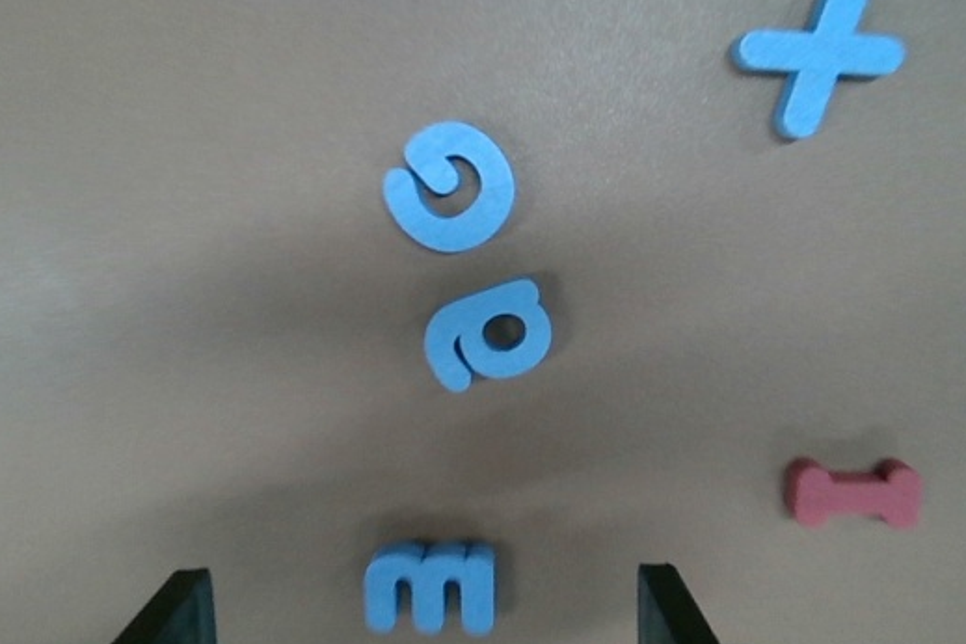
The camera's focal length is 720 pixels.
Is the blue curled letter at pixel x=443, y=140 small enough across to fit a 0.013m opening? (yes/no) No.
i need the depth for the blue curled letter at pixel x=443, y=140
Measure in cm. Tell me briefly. The camera sees the blue curled letter at pixel x=443, y=140 at a depth of 17.6cm.
